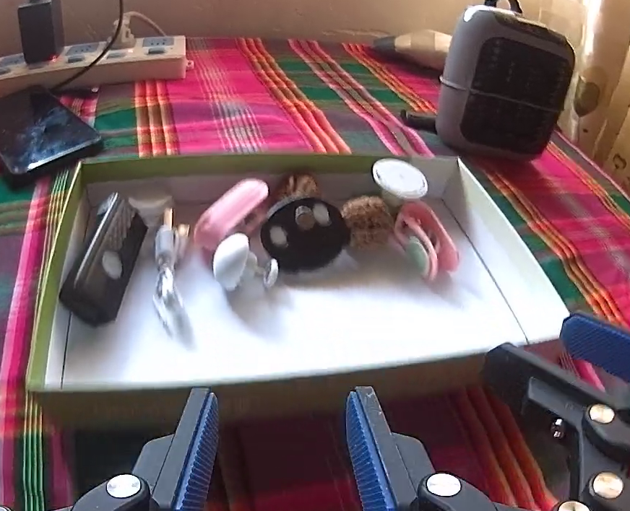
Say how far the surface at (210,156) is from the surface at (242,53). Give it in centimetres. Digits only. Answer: 30.4
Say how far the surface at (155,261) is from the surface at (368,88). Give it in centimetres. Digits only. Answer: 33.3
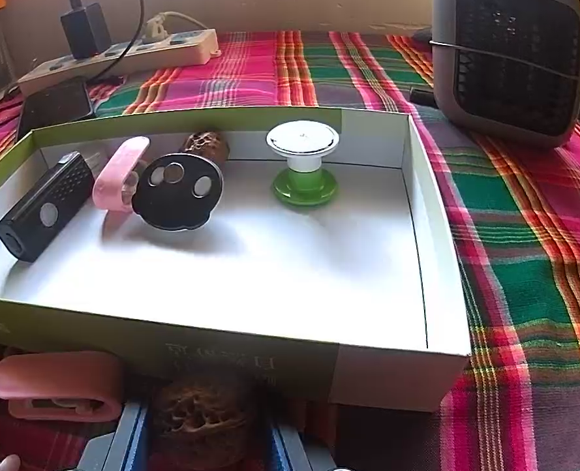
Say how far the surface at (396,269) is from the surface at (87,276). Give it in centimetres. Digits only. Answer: 13.8
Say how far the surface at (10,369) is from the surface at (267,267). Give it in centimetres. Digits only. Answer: 10.9
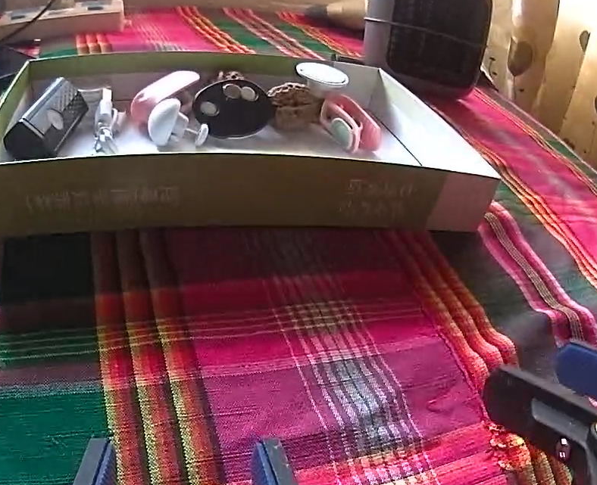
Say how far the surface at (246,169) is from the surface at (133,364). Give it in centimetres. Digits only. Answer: 8.5
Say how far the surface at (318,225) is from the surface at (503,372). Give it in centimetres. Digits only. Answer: 10.5
